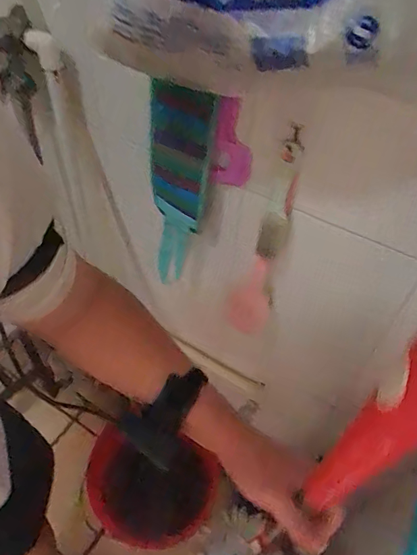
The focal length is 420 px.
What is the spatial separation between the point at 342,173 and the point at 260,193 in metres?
0.121

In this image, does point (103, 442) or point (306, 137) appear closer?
point (306, 137)

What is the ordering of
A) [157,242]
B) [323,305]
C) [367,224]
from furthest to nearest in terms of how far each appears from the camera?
[157,242] → [323,305] → [367,224]

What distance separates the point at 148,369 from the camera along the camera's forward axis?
45.0 cm

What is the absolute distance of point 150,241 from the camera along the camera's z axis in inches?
28.30

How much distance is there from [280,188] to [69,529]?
46.62 inches

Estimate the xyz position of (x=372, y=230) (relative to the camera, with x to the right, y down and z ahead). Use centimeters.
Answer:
(20.6, -6.0, 52.3)

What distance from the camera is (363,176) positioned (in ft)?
1.561

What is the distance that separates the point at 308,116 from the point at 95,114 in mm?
323

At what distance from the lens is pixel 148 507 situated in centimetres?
105.7

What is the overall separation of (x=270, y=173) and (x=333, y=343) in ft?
1.029

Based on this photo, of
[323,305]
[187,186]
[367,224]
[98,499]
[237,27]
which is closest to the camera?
[237,27]

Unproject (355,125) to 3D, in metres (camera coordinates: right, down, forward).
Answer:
(0.147, -0.152, 0.415)

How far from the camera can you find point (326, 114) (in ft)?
1.371

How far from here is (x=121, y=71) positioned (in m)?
0.503

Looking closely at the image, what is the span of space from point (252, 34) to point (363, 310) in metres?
0.441

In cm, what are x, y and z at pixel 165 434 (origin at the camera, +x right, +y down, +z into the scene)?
(-11.9, 43.5, 115.1)

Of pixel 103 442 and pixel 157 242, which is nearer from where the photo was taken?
pixel 157 242

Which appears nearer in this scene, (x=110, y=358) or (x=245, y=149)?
(x=110, y=358)

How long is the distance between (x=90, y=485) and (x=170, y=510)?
0.223 m

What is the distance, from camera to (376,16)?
26.6cm

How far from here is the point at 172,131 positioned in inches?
20.97

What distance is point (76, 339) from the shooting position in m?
0.452
